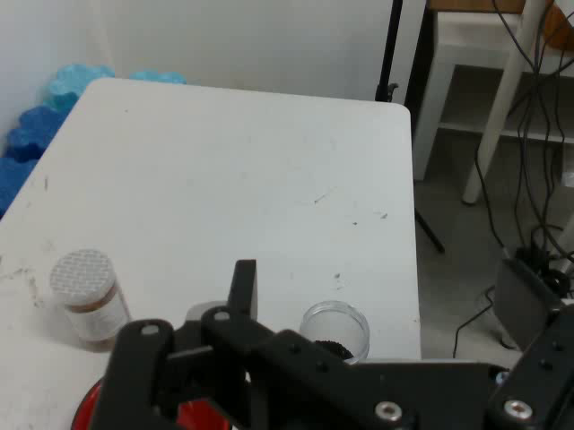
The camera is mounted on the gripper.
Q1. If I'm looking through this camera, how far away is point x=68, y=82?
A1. About 114.4 centimetres from the camera.

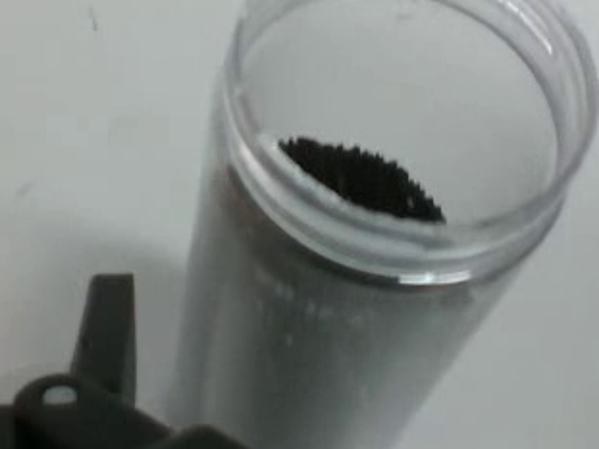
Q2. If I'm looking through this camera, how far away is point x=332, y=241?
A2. About 19.1 centimetres from the camera.

